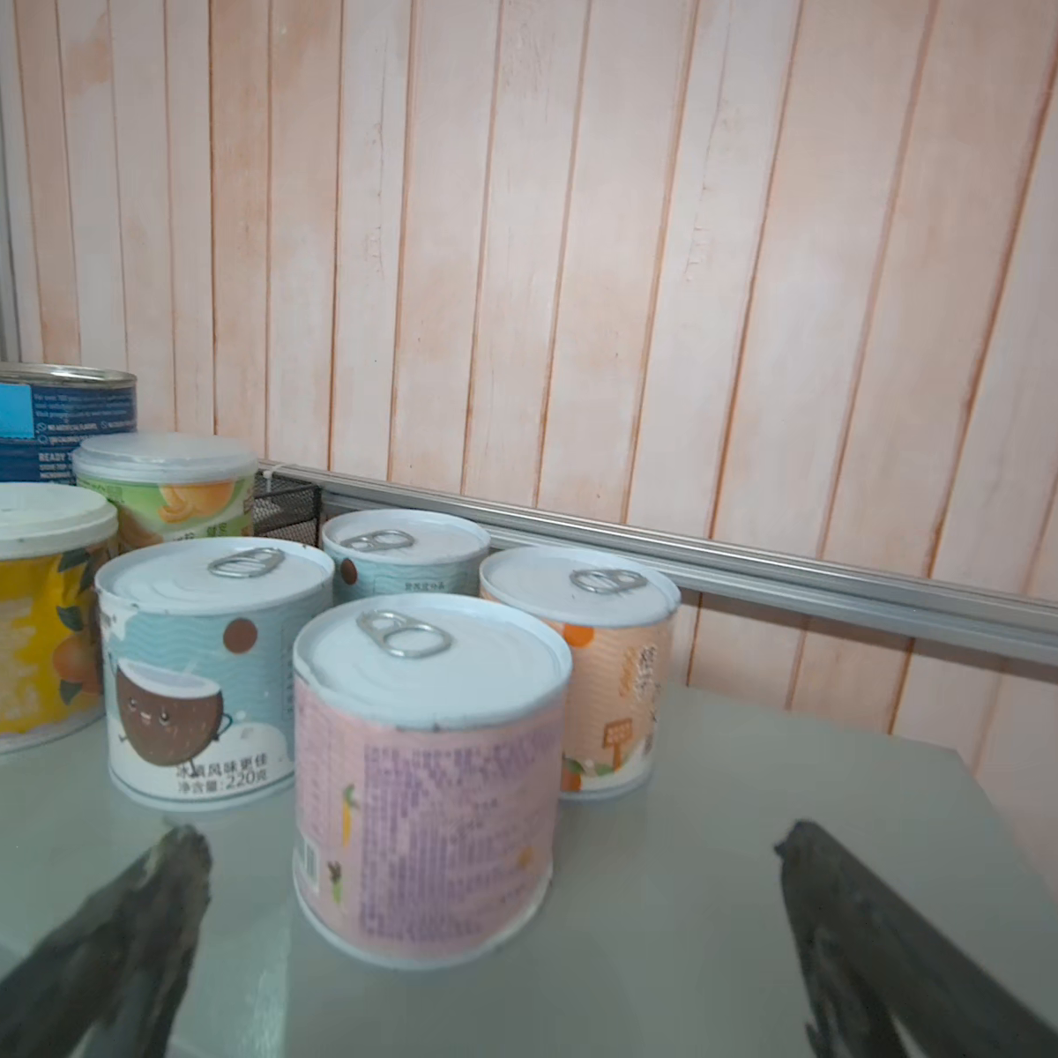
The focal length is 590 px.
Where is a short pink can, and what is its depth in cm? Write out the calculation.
Location: (430, 685)
Opposite edges: (296, 781), (559, 781)
Span in the image = 559 − 296 = 263 px
True span ≈ 6.5 cm
Distance from the camera = focal length × true span ÷ span in the image = 590 × 6.5 ÷ 263 = 14.6 cm
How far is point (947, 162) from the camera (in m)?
0.36
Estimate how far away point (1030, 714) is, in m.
0.39
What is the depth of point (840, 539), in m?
0.41
